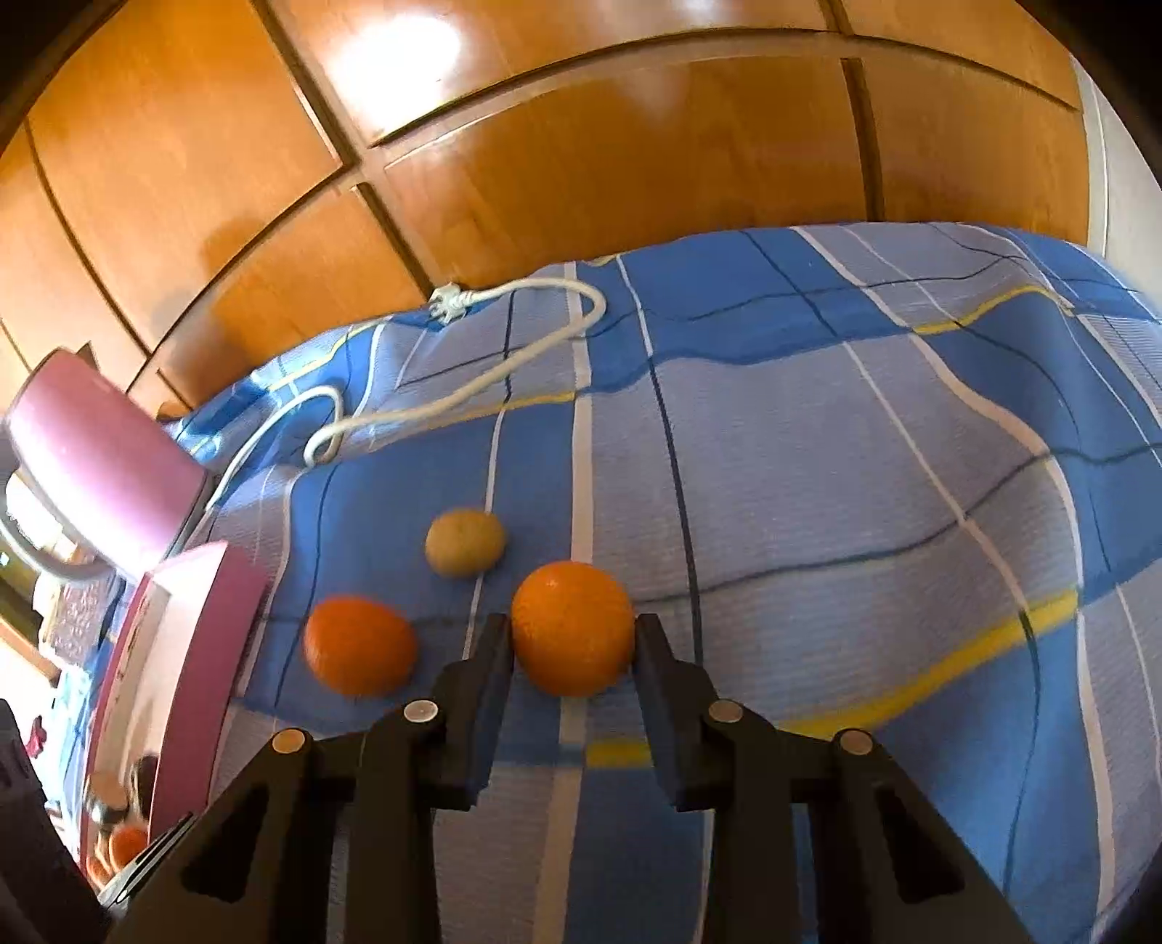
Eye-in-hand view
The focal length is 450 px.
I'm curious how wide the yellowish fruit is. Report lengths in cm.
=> roughly 3.0 cm
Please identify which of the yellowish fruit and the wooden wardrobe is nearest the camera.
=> The yellowish fruit is closest.
